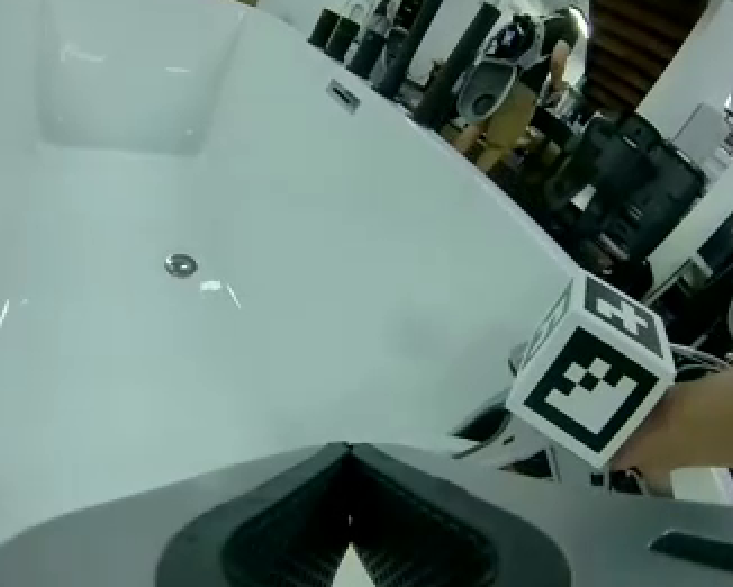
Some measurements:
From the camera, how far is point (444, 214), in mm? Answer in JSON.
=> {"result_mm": 415}
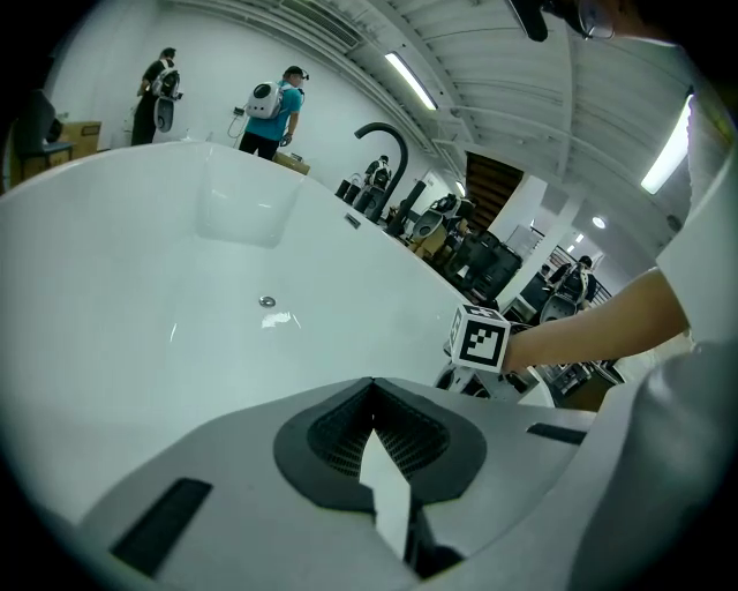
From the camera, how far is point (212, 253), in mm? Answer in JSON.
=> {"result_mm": 630}
